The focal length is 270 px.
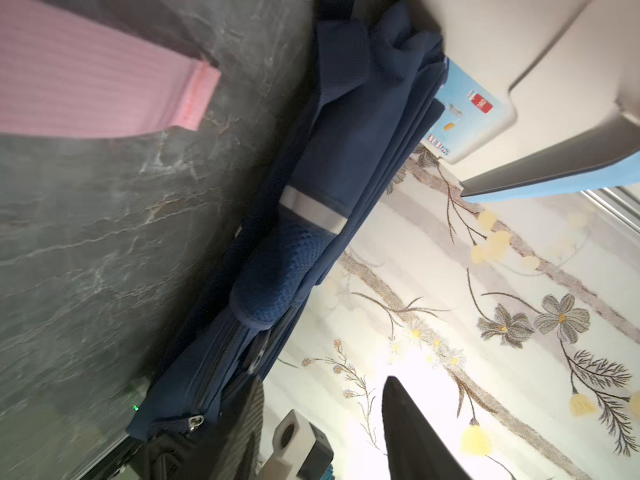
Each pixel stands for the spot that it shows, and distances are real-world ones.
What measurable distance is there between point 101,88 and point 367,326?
647mm

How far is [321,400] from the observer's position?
692 mm

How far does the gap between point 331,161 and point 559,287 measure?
63.8cm

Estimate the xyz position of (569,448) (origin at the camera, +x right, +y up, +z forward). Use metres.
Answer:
(0.510, -0.399, 0.552)

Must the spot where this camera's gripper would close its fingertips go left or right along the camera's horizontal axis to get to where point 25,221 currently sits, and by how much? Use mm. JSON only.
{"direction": "left", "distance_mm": 92}

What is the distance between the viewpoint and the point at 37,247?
92 mm

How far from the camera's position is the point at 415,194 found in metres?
0.603

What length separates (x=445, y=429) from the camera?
61.9 cm

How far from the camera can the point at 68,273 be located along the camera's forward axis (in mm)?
112

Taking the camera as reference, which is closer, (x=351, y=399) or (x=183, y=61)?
(x=183, y=61)

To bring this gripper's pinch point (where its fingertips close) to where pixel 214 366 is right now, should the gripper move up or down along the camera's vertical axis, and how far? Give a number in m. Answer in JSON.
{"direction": "down", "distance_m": 0.040}

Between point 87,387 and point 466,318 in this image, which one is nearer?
point 87,387

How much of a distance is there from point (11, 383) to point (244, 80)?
0.572 ft

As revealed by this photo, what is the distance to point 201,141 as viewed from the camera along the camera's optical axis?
123 mm

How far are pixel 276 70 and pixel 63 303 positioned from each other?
14.3 cm

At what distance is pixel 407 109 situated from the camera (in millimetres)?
164

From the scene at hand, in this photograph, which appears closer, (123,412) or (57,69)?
(57,69)

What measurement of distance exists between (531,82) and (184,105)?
18.8 centimetres

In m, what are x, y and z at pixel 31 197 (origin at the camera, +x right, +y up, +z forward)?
(-0.086, 0.012, 0.080)

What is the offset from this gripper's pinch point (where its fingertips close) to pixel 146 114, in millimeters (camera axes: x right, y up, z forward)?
(-58, 89, -6)

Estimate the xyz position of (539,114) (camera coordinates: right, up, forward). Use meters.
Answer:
(0.141, 0.076, 0.173)

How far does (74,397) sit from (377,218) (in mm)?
555

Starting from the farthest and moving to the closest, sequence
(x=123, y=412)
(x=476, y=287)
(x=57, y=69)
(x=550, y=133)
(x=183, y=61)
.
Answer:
(x=476, y=287)
(x=123, y=412)
(x=550, y=133)
(x=183, y=61)
(x=57, y=69)

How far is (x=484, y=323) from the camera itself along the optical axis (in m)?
0.585

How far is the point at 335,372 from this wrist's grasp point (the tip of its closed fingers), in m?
0.639

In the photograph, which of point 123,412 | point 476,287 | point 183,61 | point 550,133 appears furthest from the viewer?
point 476,287

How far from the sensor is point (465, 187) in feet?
1.249
